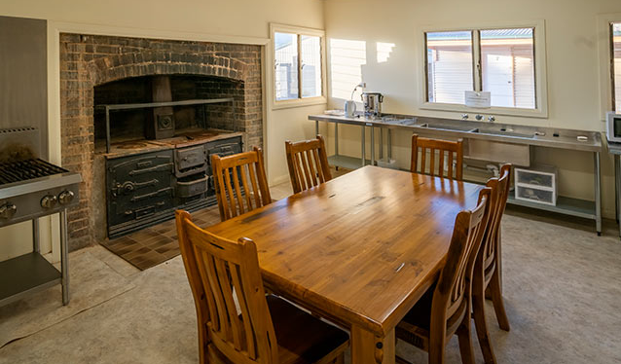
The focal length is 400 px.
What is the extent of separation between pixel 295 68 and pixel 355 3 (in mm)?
1236

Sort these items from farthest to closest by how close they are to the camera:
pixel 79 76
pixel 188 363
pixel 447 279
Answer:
pixel 79 76
pixel 188 363
pixel 447 279

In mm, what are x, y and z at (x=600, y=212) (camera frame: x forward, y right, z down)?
(3714, 2594, 275)

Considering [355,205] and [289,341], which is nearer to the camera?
[289,341]

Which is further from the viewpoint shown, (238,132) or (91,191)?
(238,132)

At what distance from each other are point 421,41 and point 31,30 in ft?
13.8

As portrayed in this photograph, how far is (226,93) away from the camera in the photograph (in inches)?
198

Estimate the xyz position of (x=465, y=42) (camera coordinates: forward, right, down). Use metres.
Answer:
(4.89, 1.85, -1.67)

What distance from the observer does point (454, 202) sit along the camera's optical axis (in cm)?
236

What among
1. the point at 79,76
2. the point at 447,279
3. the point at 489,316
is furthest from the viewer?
the point at 79,76

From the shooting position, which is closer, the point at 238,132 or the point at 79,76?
the point at 79,76

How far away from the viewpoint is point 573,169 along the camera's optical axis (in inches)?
171

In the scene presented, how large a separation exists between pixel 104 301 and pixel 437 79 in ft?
14.7

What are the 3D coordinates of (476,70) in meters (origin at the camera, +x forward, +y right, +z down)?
(4.86, 1.96, -1.32)

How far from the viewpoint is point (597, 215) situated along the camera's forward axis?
12.2 feet

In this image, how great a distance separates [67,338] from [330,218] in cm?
171

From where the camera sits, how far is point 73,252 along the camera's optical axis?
3.37 meters

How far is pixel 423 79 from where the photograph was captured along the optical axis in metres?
5.26

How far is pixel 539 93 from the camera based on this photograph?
4.43 metres

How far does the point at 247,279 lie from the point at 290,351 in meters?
0.49

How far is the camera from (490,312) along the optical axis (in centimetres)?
256

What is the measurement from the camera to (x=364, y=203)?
2373 mm

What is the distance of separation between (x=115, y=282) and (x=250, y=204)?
4.34 feet
